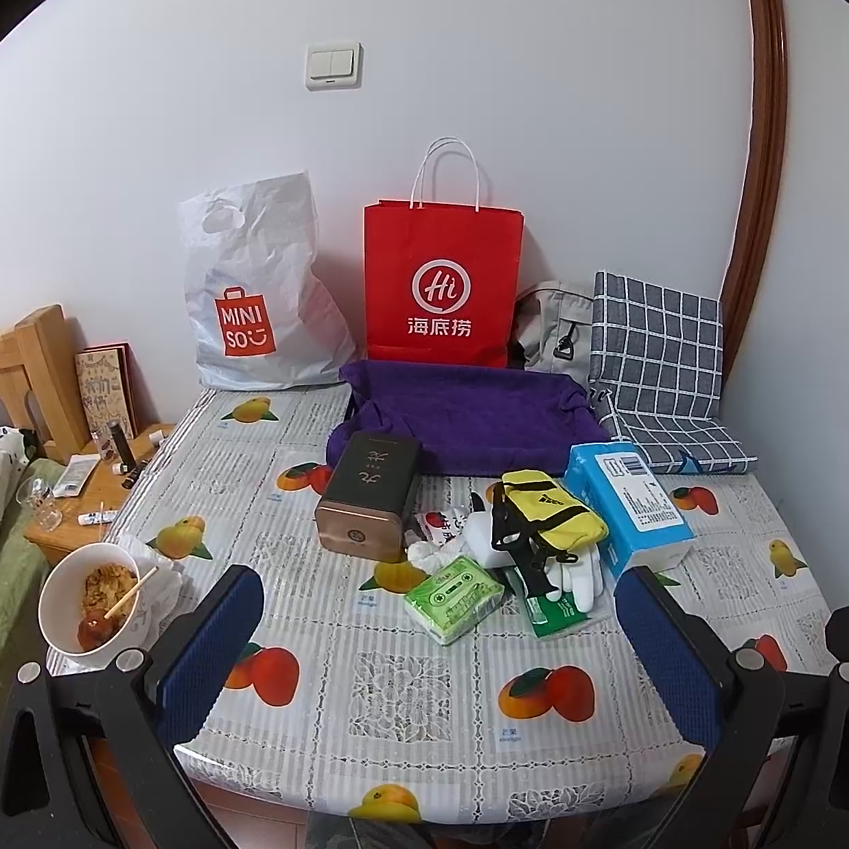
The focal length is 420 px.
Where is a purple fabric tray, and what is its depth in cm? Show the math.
Location: (480, 422)
Endpoints: (349, 414), (603, 430)
Apparent size = √((603 − 349)² + (430 − 414)²) = 255 px
True size ≈ 34.7 cm
Distance from the camera = focal length × true size / apparent size = 420 × 34.7 / 255 = 57.2 cm
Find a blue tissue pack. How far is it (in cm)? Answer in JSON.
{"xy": [609, 478], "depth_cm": 42.9}
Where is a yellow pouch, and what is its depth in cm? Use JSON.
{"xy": [537, 497], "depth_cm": 37.8}
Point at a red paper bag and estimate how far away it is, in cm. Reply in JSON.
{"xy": [441, 268], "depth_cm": 57.1}
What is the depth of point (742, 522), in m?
0.463
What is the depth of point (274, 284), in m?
0.491
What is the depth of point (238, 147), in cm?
51.9
